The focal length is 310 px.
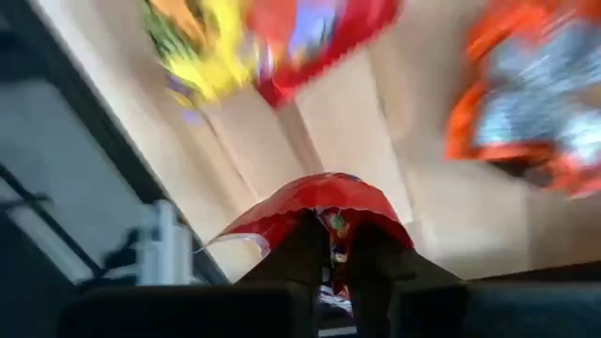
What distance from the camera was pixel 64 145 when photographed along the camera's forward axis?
0.183 m

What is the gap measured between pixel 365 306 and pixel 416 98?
0.097m

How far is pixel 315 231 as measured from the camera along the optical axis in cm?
8.4

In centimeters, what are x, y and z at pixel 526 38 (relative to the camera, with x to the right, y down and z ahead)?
(7.6, -4.5, 10.5)

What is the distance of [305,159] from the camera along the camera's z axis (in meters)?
0.161

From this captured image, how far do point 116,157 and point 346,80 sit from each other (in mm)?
141

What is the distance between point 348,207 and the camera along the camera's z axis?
0.276 ft

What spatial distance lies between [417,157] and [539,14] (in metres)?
0.072

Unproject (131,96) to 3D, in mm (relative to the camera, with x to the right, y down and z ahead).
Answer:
(-92, -38, 158)

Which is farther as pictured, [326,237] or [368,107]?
[368,107]

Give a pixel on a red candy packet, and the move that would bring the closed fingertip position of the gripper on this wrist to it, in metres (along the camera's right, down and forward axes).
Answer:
(319, 203), offset (-0.007, -0.009, -0.023)

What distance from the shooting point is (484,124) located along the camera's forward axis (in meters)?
0.119

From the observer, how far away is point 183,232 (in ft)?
0.643

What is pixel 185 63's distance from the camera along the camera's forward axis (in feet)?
0.372

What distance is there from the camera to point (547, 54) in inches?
4.13

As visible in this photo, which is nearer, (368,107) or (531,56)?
(531,56)

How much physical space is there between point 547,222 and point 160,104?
211mm
